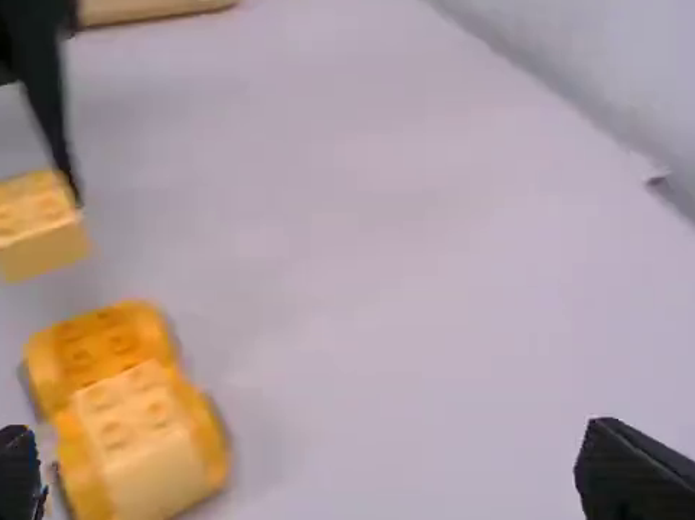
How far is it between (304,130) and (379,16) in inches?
8.54

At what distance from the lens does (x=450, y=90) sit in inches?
18.62

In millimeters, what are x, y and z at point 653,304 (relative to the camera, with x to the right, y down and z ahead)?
(177, 25, 339)

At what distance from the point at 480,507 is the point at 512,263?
150 mm

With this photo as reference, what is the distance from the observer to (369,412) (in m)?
0.261

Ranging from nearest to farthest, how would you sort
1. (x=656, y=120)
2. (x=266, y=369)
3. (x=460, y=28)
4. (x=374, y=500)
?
(x=374, y=500), (x=266, y=369), (x=656, y=120), (x=460, y=28)

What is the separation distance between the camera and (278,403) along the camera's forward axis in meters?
0.257

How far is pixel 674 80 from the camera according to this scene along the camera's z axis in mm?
424

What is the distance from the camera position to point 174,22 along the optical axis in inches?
19.01

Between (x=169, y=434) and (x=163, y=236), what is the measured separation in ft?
0.469

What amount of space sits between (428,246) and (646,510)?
26.5cm

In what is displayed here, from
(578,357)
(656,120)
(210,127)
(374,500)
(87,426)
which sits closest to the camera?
(87,426)

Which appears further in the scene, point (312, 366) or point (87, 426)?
point (312, 366)

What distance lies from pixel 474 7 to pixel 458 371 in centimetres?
41.8

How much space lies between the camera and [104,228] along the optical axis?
31.0 centimetres

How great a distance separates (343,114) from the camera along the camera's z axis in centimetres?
42.3

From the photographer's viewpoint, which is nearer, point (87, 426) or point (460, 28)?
point (87, 426)

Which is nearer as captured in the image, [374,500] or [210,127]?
[374,500]

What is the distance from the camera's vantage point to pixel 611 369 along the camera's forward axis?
301 mm

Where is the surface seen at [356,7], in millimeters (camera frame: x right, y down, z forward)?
(8, -251, 559)

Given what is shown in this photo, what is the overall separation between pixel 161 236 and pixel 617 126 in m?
0.372

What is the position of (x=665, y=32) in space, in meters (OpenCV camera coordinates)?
(0.229, -0.165, 0.419)

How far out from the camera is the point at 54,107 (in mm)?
202
